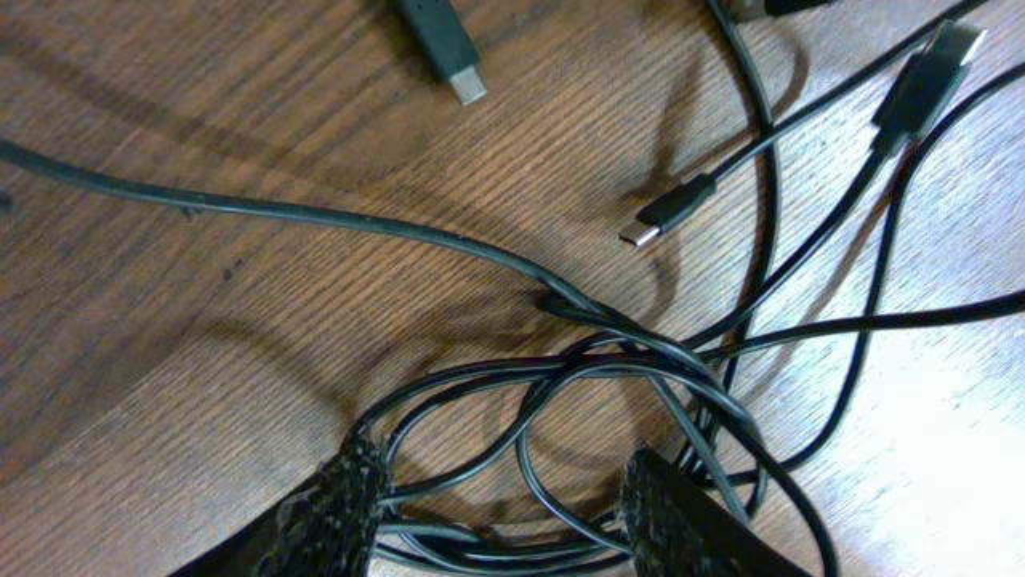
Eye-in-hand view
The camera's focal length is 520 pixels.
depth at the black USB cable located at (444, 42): 0.119 m
